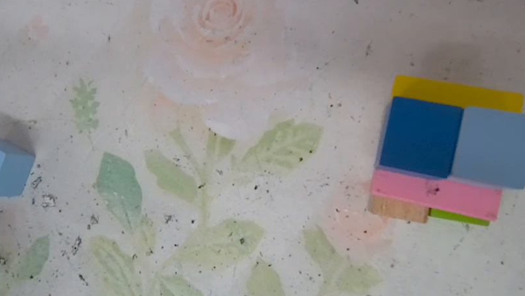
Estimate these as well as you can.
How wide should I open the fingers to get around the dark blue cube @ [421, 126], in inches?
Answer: About 1.2 inches, judging by the image.
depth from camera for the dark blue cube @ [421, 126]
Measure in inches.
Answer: Its depth is about 7.5 inches.
